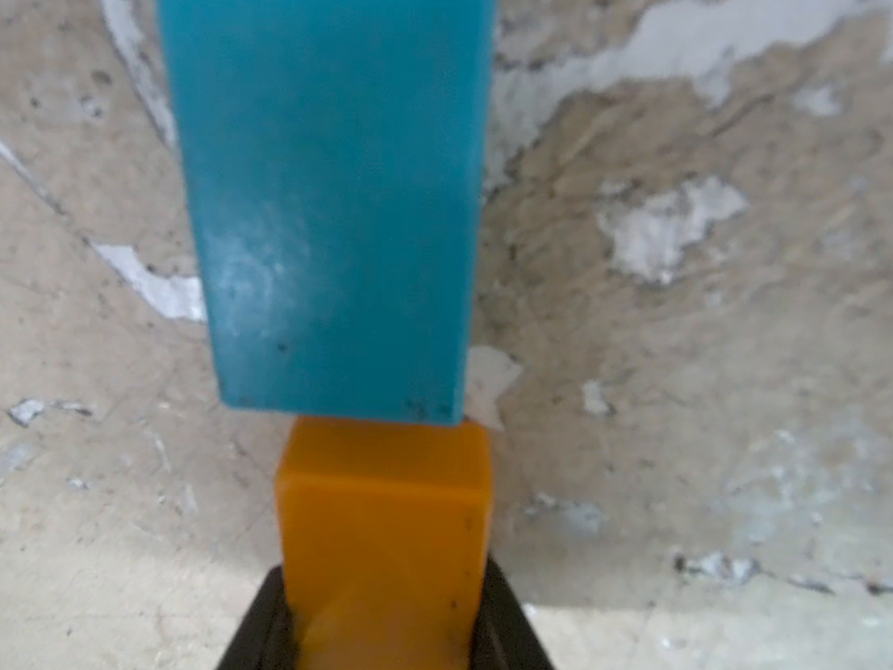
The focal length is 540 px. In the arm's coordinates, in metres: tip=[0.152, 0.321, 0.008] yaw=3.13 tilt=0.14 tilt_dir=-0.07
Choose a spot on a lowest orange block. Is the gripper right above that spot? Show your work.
Lowest orange block: pixel (382, 529)
Going straight down, the gripper lands at: (380, 592)
Gap right in the picture ≈ 0.002 m
Gap up in the picture ≈ 0.027 m
Picture right, in the arm's axes = (cos(yaw), sin(yaw)) = (cos(3.13), sin(3.13)) = (-1.000, 0.012)
Picture up, in the arm's axes = (-sin(yaw), cos(yaw)) = (-0.012, -1.000)
Move = gap right · picture right + gap up · picture up = 0.002 · (-1.000, 0.012) + 0.027 · (-0.012, -1.000) = (-0.002, -0.027) m
New position = tip + move = (0.152, 0.321) + (-0.002, -0.027) = (0.150, 0.294) m
Distance to move = √((-0.002)² + (-0.027)²) = 0.027 m
Lined up (within 0.02 m)? 0.027 ≥ 0.02, so no
